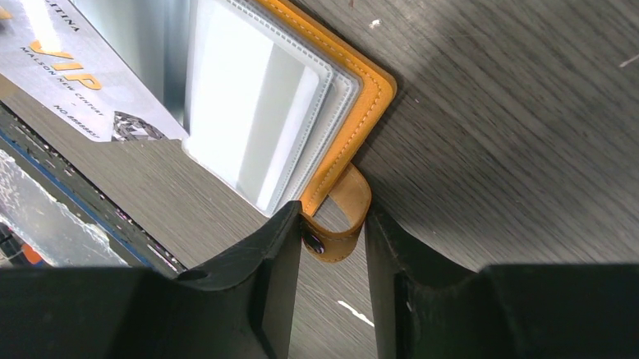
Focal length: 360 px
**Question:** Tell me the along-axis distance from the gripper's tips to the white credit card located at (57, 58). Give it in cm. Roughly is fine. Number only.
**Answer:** 3

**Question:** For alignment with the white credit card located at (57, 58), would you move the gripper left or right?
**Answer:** left

